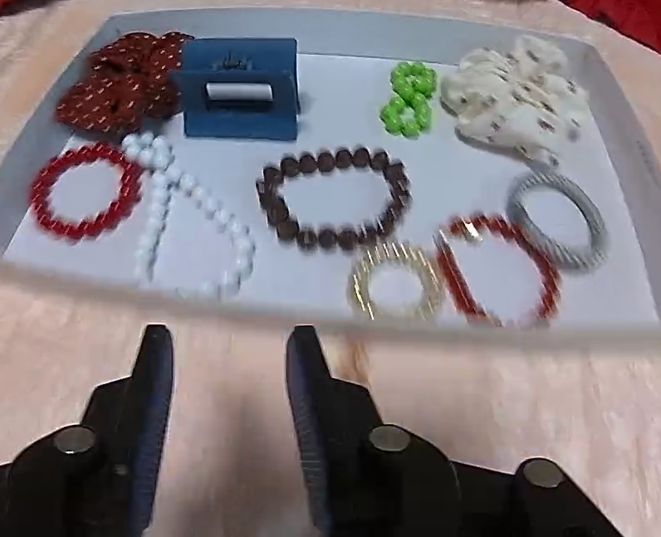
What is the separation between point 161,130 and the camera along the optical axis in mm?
273

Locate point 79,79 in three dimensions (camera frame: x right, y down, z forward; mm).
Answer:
(-148, -113, 264)

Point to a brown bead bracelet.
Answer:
[336, 201]

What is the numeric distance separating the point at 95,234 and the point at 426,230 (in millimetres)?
159

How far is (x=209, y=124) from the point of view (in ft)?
0.870

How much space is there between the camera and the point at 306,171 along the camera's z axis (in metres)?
0.251

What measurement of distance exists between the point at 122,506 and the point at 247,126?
9.05 inches

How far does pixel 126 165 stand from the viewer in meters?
0.250

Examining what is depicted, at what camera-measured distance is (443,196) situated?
0.250m

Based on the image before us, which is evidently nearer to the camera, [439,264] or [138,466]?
[138,466]

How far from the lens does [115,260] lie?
8.82 inches

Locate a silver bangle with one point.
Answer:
[560, 217]

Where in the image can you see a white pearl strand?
[191,226]

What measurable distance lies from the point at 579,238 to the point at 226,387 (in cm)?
18.2

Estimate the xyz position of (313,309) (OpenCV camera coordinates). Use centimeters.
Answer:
(-0.7, 1.7, 21.4)

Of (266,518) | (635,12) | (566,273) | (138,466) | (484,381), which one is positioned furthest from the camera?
(635,12)

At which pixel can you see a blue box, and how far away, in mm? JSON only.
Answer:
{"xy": [241, 99], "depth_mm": 265}

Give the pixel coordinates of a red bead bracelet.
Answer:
(87, 192)

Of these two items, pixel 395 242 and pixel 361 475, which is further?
pixel 395 242

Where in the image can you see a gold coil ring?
[396, 284]

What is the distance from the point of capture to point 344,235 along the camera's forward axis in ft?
0.751

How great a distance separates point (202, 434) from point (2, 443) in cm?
8.5

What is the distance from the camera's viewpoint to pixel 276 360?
0.661 ft
